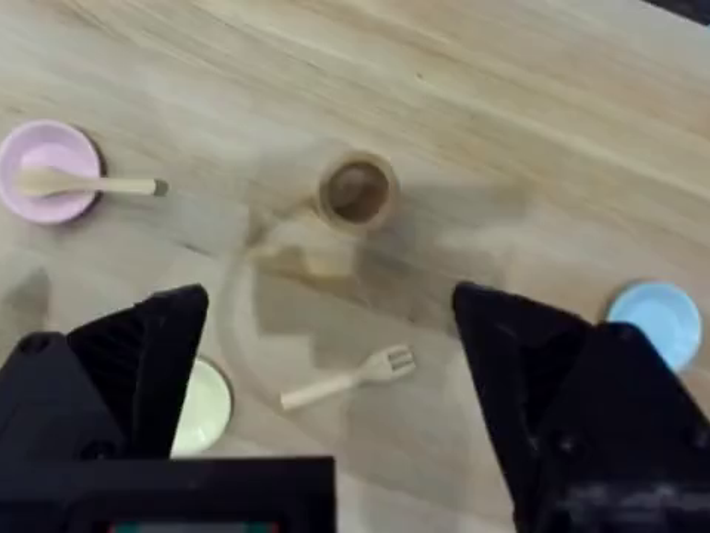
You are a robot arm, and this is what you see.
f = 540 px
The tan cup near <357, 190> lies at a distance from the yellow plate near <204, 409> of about 21.2 centimetres.
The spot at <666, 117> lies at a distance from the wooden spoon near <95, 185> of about 46.3 centimetres.
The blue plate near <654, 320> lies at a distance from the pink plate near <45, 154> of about 50.9 centimetres.
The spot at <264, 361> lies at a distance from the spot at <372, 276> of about 11.2 centimetres.
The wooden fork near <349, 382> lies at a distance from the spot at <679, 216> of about 30.8 centimetres.
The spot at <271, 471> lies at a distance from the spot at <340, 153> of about 35.1 centimetres.
